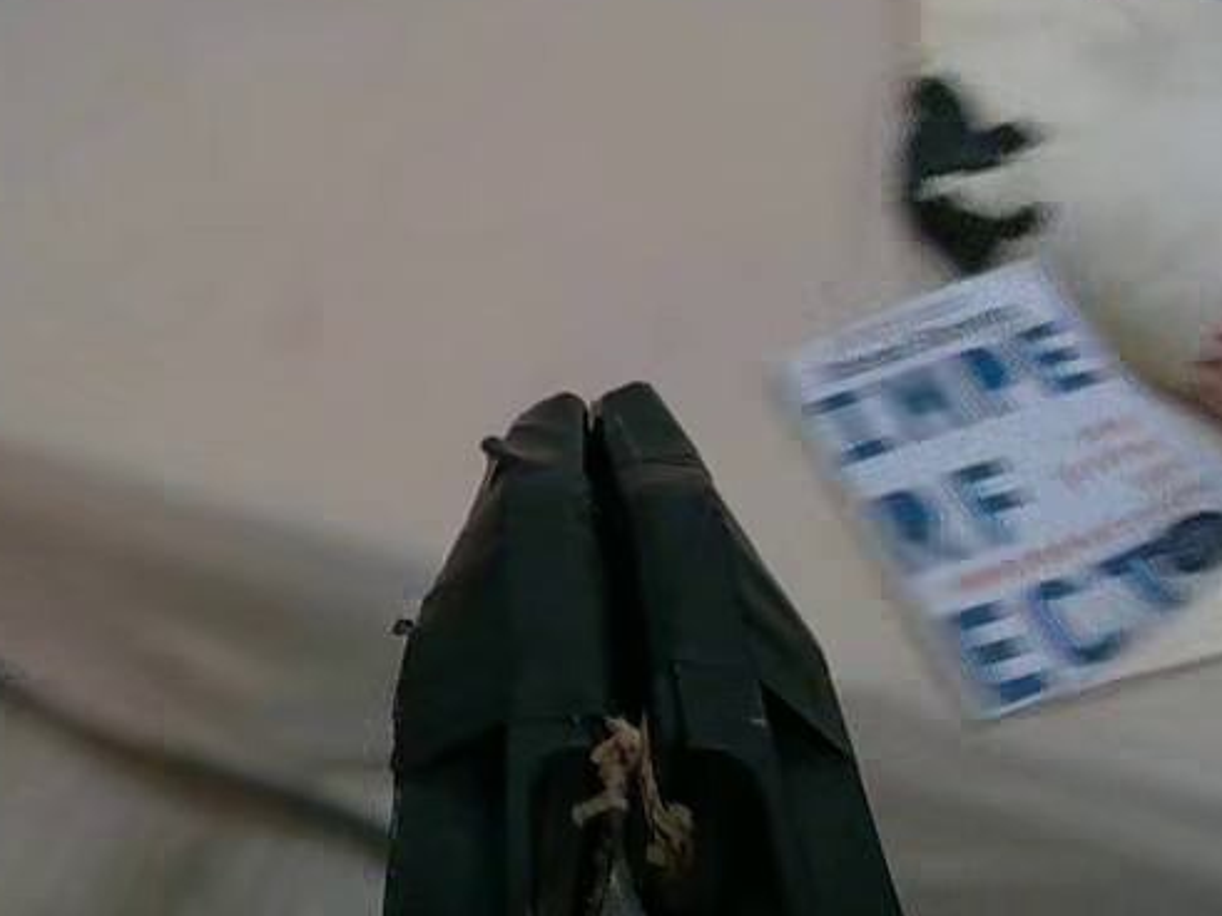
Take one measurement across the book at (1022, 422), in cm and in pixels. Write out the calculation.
Real size ≈ 19.4 cm
Edges: (946, 290), (1163, 668)
Apparent size = √((1163 − 946)² + (668 − 290)²) = 436 px
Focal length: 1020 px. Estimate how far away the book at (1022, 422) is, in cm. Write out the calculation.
Depth = focal length × real size ÷ apparent size = 1020 × 19.4 ÷ 436 = 45.4 cm
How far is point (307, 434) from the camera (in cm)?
49.3
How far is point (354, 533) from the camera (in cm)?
46.0
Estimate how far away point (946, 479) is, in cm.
45.4
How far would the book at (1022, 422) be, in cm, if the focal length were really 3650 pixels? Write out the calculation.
Depth = focal length × real size ÷ apparent size = 3650 × 19.4 ÷ 436 = 162.4 cm
